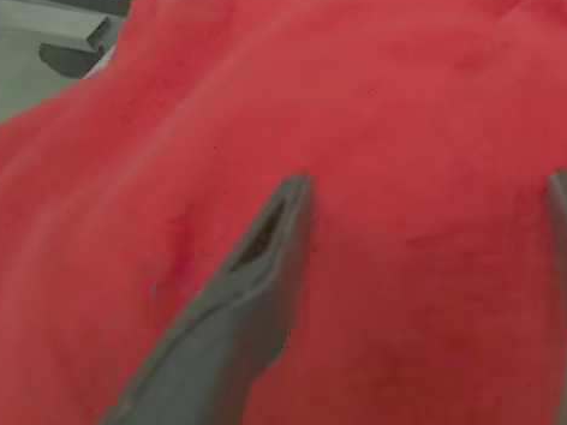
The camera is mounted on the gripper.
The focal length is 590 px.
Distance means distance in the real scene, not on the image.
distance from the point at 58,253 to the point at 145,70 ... 68 millimetres
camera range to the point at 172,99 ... 188 millimetres
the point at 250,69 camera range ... 170 millimetres
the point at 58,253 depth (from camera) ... 153 millimetres
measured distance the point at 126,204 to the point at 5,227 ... 38 millimetres
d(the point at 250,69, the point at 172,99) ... 30 millimetres
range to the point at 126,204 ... 153 millimetres
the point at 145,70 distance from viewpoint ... 193 millimetres
